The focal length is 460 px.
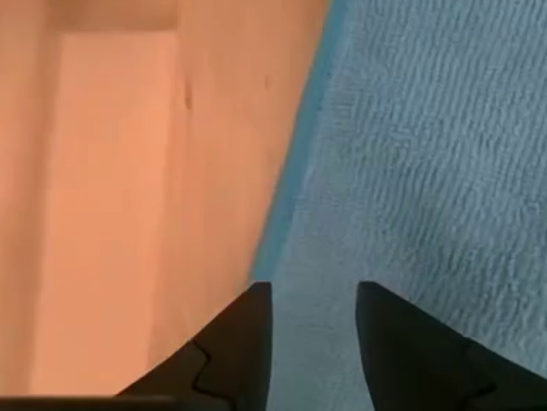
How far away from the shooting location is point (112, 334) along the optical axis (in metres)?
0.142

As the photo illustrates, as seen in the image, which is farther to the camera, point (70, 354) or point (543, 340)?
point (70, 354)

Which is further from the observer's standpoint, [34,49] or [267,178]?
[34,49]

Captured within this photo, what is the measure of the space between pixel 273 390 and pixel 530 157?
0.300ft

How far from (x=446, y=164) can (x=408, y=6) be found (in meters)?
0.043

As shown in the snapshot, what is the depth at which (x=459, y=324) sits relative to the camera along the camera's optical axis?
11.7 centimetres

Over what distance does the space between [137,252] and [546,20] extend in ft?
0.415

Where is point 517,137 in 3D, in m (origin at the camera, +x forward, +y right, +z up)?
(0.114, 0.061, 0.017)

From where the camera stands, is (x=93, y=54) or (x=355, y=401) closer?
(x=355, y=401)

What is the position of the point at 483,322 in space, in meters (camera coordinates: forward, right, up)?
(0.115, 0.053, -0.029)

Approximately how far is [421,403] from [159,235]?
0.091m

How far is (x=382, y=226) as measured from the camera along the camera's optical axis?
0.401 feet

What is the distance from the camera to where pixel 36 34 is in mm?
151

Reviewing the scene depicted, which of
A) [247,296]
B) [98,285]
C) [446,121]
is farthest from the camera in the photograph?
[98,285]

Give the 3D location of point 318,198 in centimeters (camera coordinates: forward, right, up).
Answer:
(12.7, 1.2, 0.2)

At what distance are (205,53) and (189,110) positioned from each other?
0.017 metres

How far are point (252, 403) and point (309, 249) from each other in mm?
61

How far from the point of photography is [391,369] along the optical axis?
0.082m

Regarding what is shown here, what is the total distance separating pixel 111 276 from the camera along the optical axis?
14.2cm

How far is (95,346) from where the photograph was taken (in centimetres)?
14.3

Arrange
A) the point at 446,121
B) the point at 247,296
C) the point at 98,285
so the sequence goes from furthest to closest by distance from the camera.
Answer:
the point at 98,285 → the point at 446,121 → the point at 247,296

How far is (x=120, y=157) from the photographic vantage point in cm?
14.2

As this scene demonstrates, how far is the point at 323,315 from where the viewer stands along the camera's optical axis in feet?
0.412
